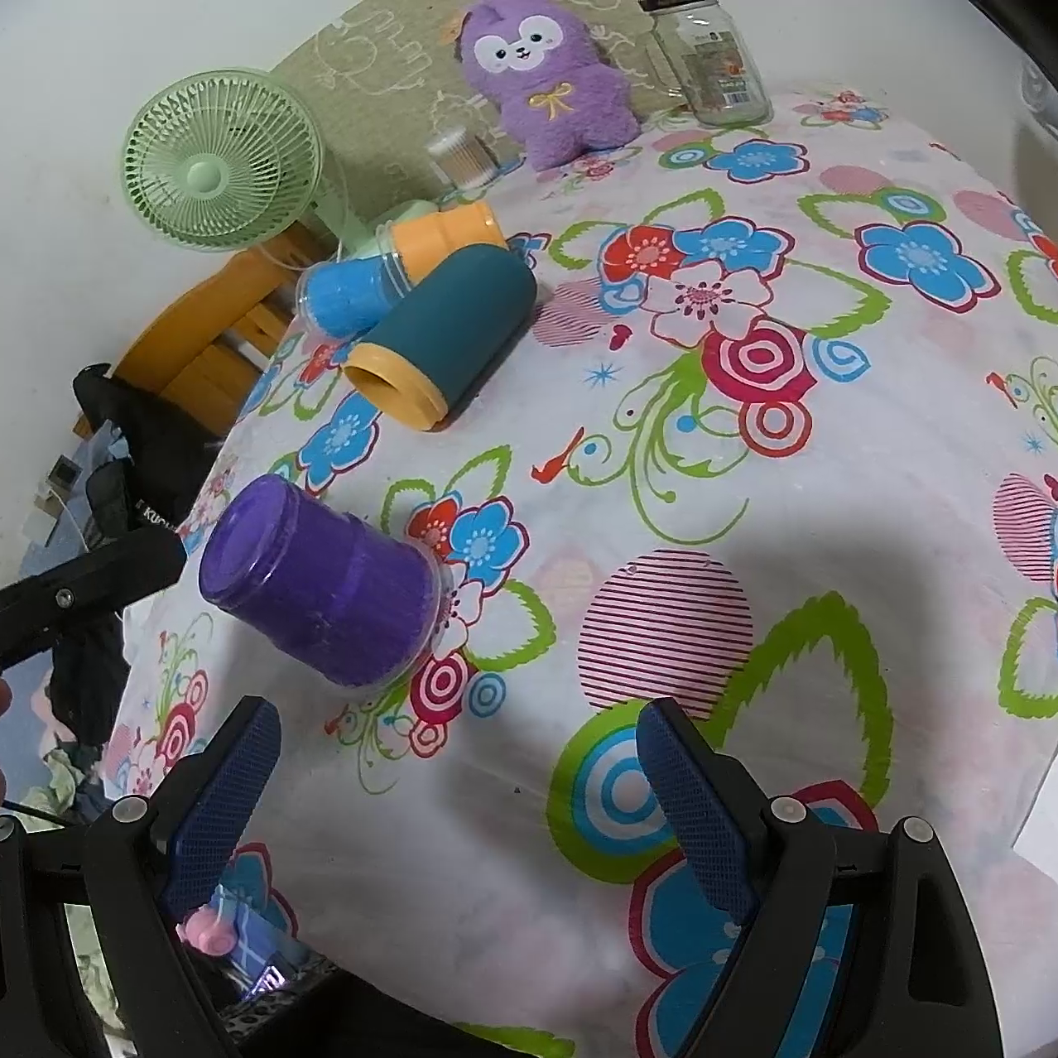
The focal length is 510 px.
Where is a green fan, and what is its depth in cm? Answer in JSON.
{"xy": [223, 162], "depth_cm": 32.2}
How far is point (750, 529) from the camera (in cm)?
14.7
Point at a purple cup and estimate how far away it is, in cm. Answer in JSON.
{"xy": [348, 599], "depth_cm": 17.6}
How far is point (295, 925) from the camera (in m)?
0.17
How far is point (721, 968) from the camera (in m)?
0.09
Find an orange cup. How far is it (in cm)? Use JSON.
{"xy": [426, 241], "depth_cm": 29.2}
